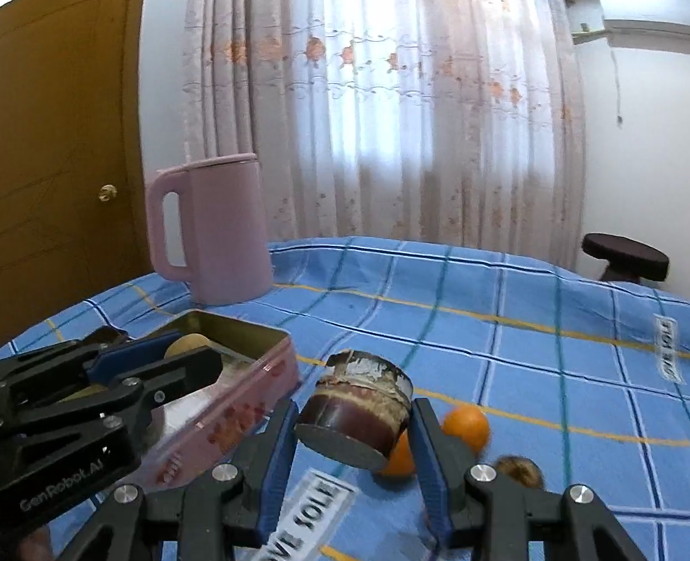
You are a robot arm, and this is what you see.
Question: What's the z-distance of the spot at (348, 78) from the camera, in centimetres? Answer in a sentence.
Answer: The spot at (348, 78) sits about 110.3 centimetres away.

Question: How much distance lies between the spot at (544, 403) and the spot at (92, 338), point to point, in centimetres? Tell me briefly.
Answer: approx 54.0 centimetres

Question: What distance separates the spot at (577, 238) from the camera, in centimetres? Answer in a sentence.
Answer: The depth is 201.2 centimetres.

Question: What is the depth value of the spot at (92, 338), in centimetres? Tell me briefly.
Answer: 37.3 centimetres, roughly.

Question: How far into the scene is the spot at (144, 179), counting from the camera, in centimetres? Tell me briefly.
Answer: Around 96.3 centimetres.

